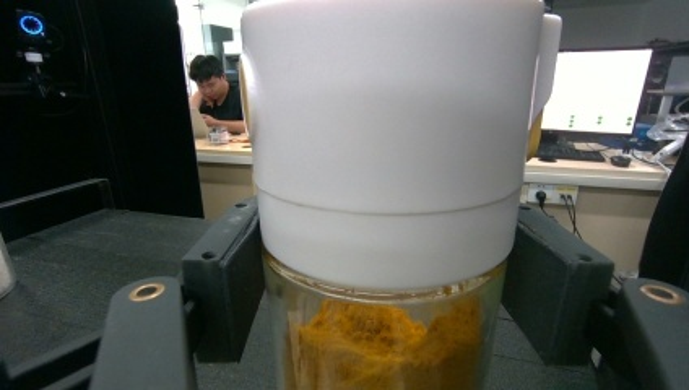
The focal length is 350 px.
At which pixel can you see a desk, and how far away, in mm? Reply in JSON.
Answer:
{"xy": [225, 148], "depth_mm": 1569}

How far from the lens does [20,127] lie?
3.437ft

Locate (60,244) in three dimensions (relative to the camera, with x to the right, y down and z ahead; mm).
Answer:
(-227, 40, 281)

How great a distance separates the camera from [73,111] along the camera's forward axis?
45.78 inches

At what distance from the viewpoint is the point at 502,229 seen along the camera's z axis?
68 millimetres

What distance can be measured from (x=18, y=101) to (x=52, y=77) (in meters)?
0.124

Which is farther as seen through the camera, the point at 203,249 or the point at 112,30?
the point at 112,30

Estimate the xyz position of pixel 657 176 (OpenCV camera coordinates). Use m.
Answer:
(1.110, -0.067, 1.246)

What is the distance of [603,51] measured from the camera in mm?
1477

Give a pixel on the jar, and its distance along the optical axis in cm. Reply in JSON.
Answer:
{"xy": [390, 163], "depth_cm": 5.5}

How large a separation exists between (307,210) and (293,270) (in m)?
0.014

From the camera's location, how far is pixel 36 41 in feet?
3.389

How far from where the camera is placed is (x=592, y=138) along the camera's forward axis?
160.5 centimetres

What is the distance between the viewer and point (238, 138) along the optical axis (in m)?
1.802

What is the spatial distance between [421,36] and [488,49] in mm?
11

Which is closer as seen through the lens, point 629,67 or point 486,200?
point 486,200

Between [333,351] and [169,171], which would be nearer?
[333,351]

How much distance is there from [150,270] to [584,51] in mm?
1846

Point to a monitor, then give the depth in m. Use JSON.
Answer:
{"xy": [595, 90], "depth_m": 1.527}

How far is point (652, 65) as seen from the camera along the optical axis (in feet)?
4.681
